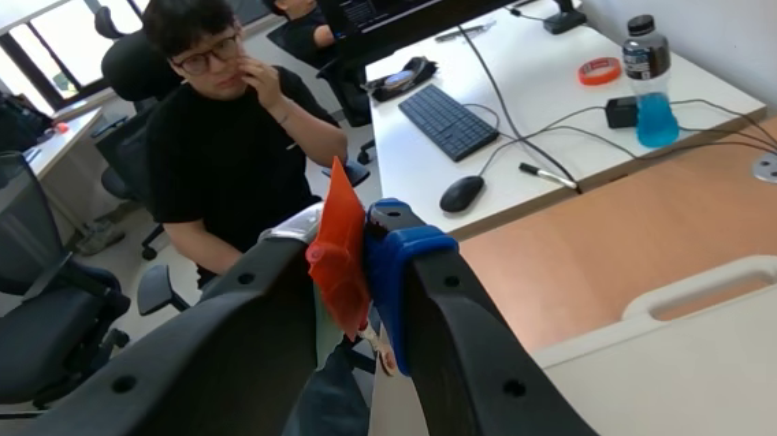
Suppose the arm on whichever side of the frame is closer handles the blue solution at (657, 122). Is that the right-side arm?
Answer:
Yes
If this photo were placed immediately to the left of another photo, would the blue solution be closer to the join than to this photo's outer edge?
Answer:
Yes
